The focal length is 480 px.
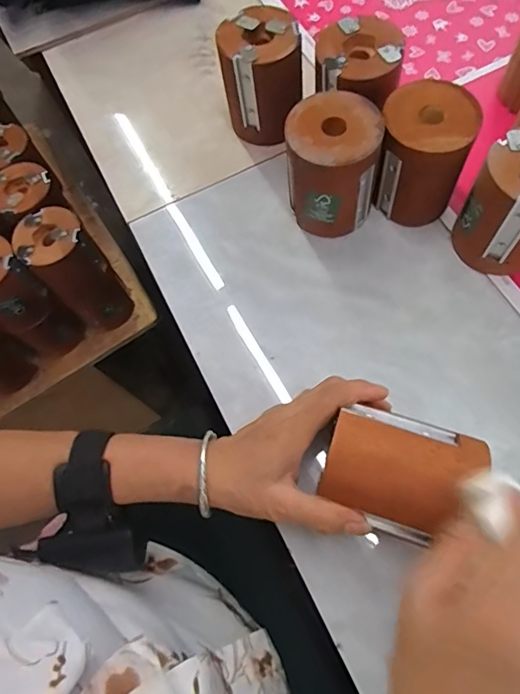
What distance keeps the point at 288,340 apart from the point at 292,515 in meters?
0.157

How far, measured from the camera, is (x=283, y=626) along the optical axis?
0.562 m

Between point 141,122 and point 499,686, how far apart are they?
56.4 cm

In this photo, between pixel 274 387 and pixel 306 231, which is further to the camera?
pixel 306 231

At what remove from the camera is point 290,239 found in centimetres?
46.3

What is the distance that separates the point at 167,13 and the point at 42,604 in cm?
65.4

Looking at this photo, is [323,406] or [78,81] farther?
[78,81]

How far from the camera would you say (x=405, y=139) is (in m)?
0.370

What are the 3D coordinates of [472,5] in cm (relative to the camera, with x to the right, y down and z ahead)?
(26.3, -42.2, 55.7)

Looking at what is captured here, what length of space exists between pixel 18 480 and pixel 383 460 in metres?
0.242

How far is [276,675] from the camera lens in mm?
367

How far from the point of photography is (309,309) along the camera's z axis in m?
0.437

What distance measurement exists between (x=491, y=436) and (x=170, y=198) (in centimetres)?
37.5

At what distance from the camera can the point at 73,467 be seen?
33.2 centimetres

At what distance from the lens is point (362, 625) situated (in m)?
0.345

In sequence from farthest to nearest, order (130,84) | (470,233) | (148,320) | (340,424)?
(148,320) > (130,84) > (470,233) > (340,424)

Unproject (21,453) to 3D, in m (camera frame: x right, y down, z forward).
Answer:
(-0.160, 0.071, 0.342)

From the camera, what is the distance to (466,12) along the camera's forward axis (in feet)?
1.818

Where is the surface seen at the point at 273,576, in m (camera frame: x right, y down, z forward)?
(0.019, 0.272, 0.591)

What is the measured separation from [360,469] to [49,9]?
2.206 ft

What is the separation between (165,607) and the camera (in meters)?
0.371

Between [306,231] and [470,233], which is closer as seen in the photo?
[470,233]

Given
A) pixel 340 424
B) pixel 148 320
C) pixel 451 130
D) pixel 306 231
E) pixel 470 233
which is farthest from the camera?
pixel 148 320
